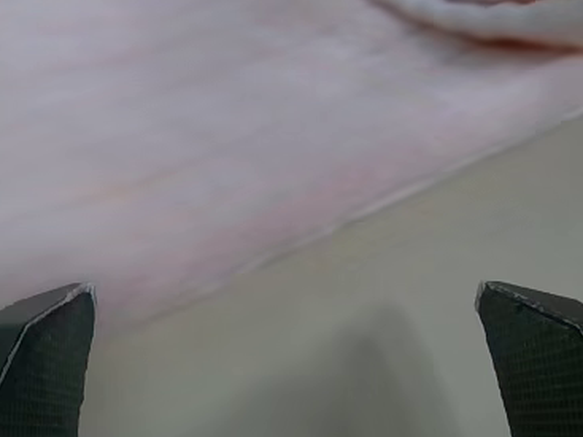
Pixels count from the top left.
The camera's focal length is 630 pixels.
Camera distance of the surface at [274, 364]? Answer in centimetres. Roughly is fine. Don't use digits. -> eleven centimetres
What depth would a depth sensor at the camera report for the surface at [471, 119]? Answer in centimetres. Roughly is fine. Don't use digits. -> sixteen centimetres
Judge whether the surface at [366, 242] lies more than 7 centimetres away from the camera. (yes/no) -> yes
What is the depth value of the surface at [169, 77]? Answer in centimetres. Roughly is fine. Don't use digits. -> fifteen centimetres
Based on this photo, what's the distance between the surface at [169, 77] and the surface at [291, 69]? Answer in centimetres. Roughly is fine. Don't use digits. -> three centimetres
